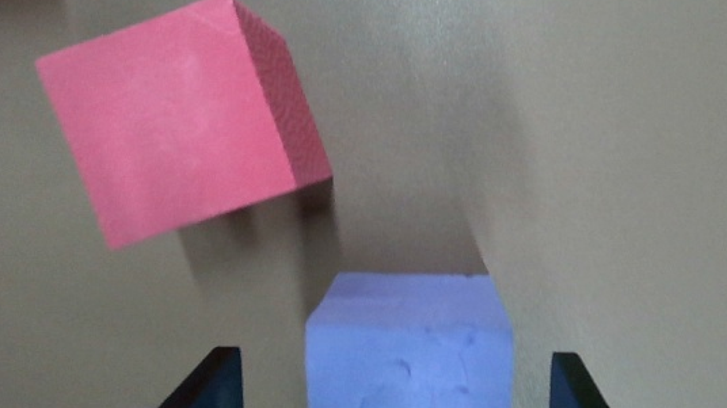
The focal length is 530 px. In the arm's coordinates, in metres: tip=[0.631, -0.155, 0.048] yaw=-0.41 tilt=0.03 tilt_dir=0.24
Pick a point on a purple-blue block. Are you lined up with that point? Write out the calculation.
Purple-blue block: pixel (408, 351)
Spot straight below the gripper: (397, 379)
Gap right in the picture ~ 0.004 m
Gap up in the picture ~ 0.011 m
Picture right, in the arm's axes = (cos(yaw), sin(yaw)) = (cos(-0.41), sin(-0.41)) = (0.917, -0.399)
Picture up, in the arm's axes = (-sin(yaw), cos(yaw)) = (0.399, 0.917)
Move = gap right * picture right + gap up * picture up = 0.004 * (0.917, -0.399) + 0.011 * (0.399, 0.917) = (0.008, 0.008) m
New position = tip + move = (0.631, -0.155) + (0.008, 0.008) = (0.639, -0.147) m
Distance to move = sqrt(0.008**2 + 0.008**2) = 0.011 m
Lined up (within 0.02 m)? 0.011 < 0.02, so yes
